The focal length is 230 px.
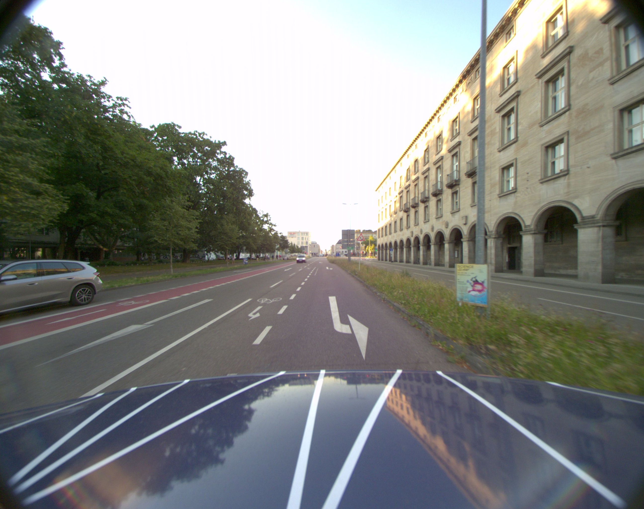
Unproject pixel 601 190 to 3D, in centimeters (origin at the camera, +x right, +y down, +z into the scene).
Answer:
(1471, -352, 1197)

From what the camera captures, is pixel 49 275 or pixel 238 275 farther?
pixel 238 275

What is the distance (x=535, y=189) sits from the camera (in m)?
15.8

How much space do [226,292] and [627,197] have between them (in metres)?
20.2

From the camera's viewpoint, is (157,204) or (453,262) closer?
(157,204)

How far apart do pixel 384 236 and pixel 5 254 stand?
7271 centimetres

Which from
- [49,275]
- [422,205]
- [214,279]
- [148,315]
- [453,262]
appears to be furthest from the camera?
[422,205]

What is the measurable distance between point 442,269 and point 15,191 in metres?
29.9

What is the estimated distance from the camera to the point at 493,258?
19709mm

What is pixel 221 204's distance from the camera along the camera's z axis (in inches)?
1147

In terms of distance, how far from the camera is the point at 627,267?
13505 millimetres

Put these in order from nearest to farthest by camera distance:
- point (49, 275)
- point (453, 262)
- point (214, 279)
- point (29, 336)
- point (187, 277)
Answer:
point (29, 336) < point (49, 275) < point (214, 279) < point (187, 277) < point (453, 262)

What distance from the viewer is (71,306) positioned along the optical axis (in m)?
7.45

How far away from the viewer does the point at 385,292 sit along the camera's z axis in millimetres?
7671

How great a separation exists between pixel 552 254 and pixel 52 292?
28.8 metres

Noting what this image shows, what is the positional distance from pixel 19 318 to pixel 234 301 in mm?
6021

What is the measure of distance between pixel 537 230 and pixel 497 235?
139 inches

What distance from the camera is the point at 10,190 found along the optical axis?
795 cm

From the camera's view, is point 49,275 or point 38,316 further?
point 49,275

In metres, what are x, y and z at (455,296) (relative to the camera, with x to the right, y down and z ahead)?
(2.88, 0.86, 4.93)

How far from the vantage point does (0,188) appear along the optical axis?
24.5 ft

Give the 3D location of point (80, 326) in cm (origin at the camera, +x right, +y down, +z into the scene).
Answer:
(-614, 176, 573)

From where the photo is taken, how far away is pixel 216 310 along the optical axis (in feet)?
23.4
